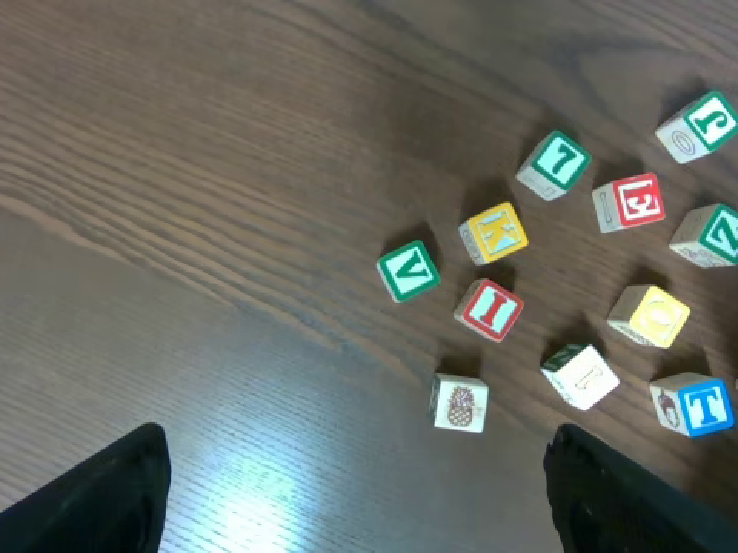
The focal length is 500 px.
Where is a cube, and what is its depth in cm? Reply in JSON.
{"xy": [577, 370], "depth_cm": 30.9}
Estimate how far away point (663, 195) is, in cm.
34.4
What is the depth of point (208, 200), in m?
0.346
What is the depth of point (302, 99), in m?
0.349
